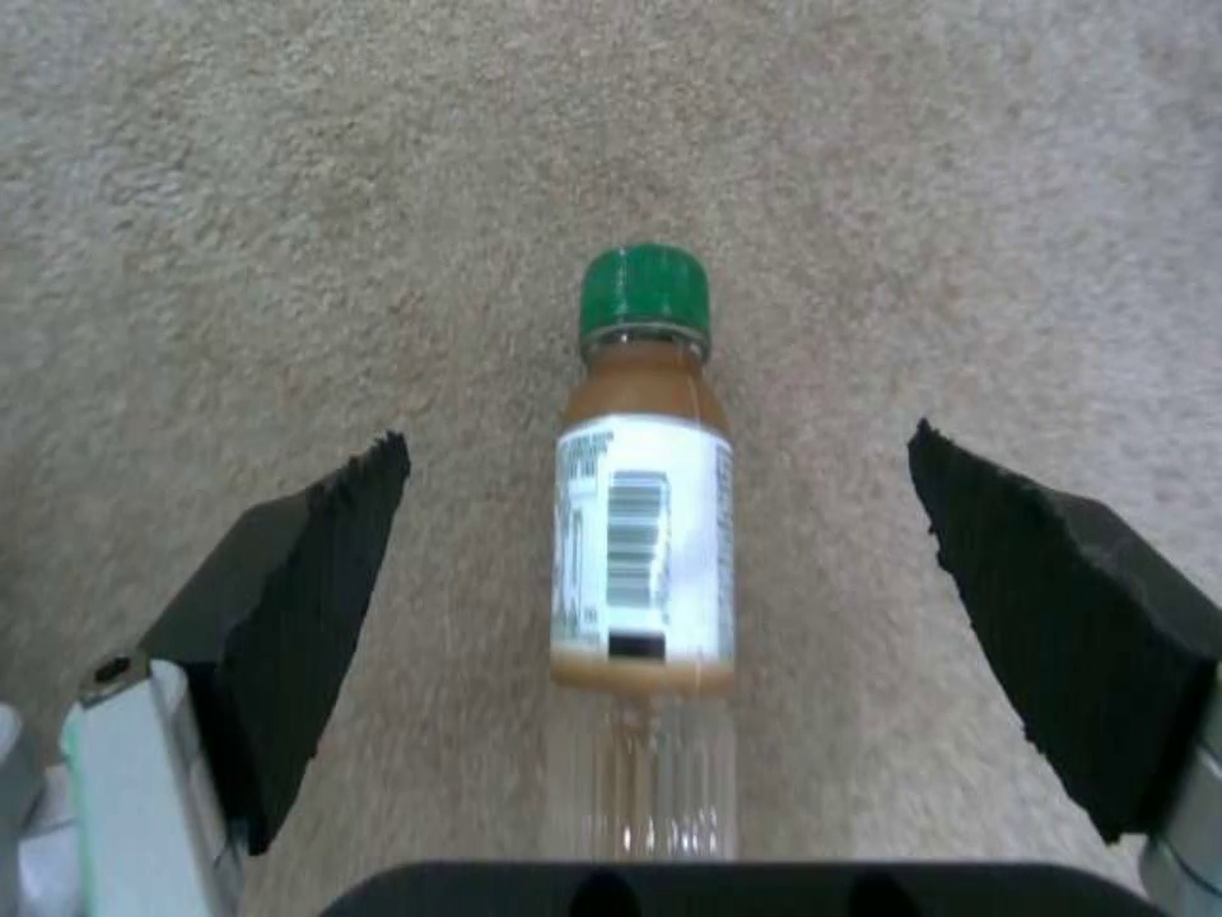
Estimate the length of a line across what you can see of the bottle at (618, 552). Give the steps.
Physical size ≈ 4.6 cm
Endpoints: (555, 552), (732, 552)
Size in the image = 732 - 555 = 177 px
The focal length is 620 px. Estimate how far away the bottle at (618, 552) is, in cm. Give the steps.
Distance = focal length × physical size / size in the image = 620 × 4.6 / 177 = 16.1 cm
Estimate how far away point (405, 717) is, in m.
0.185
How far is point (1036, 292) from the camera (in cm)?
23.2
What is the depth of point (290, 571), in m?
0.084
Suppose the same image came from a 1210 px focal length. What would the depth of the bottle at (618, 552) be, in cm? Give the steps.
Distance = focal length × physical size / size in the image = 1210 × 4.6 / 177 = 31.4 cm
